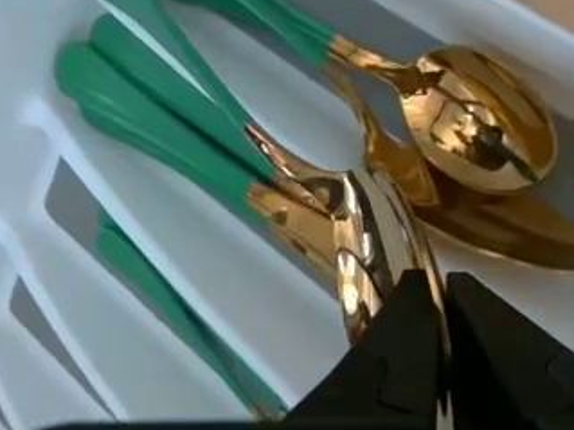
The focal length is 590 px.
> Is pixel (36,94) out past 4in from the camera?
Yes.
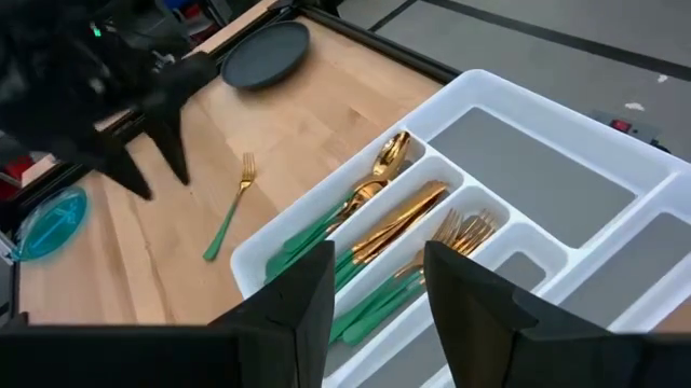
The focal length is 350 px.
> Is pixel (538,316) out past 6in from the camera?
No.
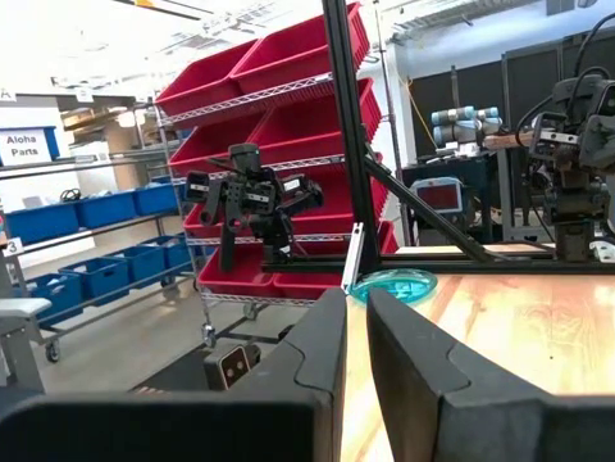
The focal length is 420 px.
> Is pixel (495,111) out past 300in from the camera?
No.
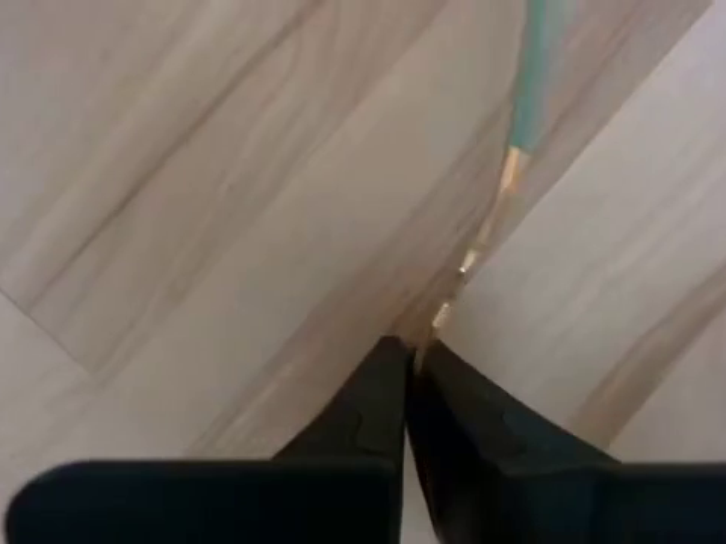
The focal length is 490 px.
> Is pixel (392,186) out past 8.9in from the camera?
No.
